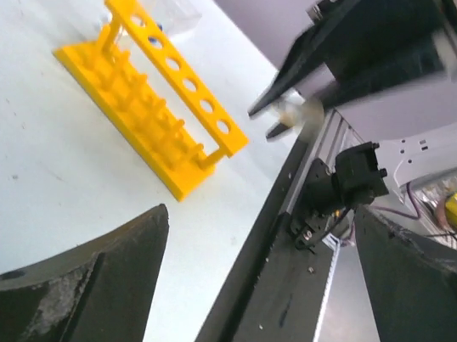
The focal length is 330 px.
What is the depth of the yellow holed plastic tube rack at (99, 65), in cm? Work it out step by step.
True size ≈ 20.7 cm
Edges: (100, 33), (213, 166)
Size in the image = √((213 − 100)² + (166 − 33)²) = 175 px
Depth = focal length × true size / size in the image = 330 × 20.7 / 175 = 39.0 cm
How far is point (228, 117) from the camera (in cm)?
41.5
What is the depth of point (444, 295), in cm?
7.4
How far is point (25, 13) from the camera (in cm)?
39.3
